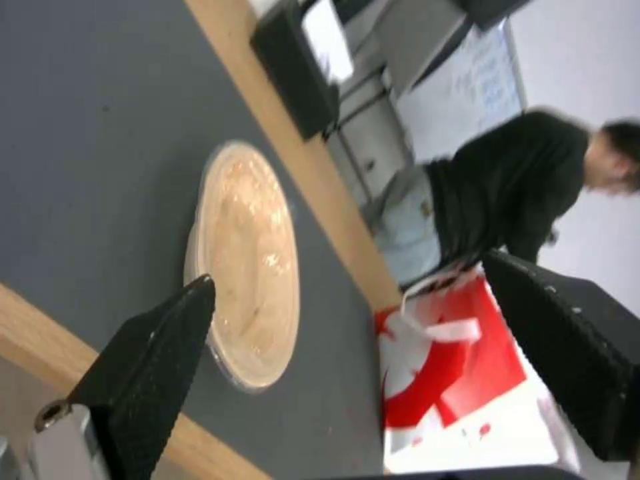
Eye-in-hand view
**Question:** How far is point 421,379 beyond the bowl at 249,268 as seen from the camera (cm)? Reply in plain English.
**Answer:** Estimated 23.1 cm.

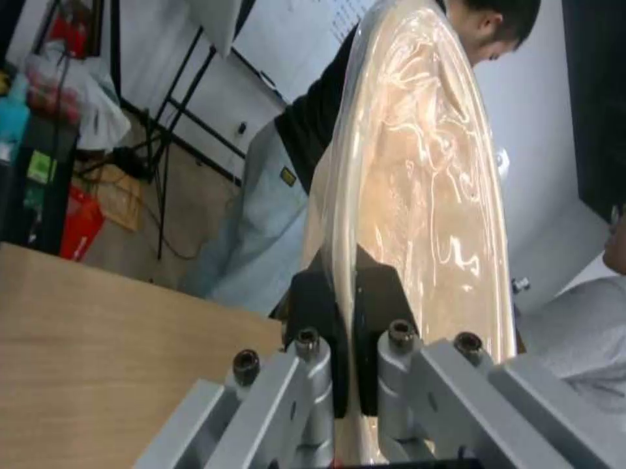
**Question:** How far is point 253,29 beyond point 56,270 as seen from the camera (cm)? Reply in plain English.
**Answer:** Estimated 173.6 cm.

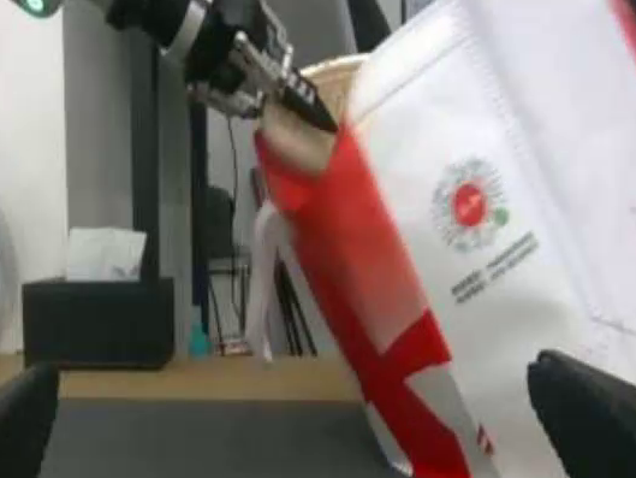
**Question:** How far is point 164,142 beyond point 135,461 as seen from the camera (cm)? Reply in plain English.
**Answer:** Estimated 77.3 cm.

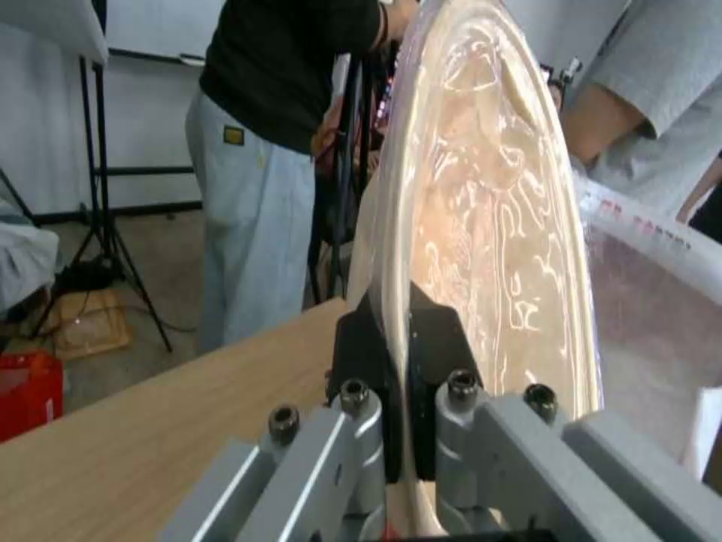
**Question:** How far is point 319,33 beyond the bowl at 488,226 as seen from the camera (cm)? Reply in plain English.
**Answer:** Estimated 56.7 cm.

